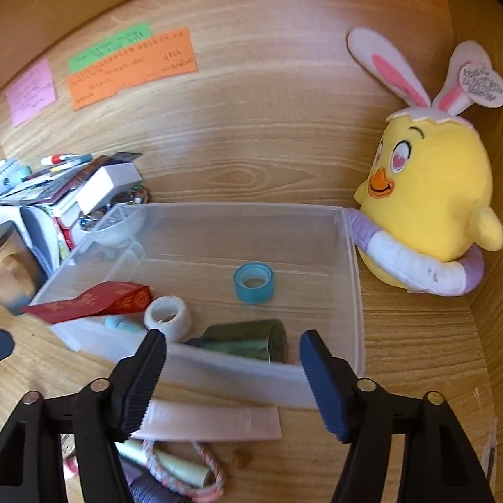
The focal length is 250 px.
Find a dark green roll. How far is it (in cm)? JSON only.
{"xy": [248, 340], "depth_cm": 16.2}
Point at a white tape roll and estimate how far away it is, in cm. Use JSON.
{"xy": [168, 318], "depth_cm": 22.1}
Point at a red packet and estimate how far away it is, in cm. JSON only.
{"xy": [92, 303], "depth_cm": 18.7}
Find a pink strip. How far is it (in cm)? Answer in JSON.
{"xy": [211, 422], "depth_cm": 15.2}
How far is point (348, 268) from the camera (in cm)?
16.5
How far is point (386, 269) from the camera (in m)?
0.164
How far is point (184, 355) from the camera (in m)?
0.133
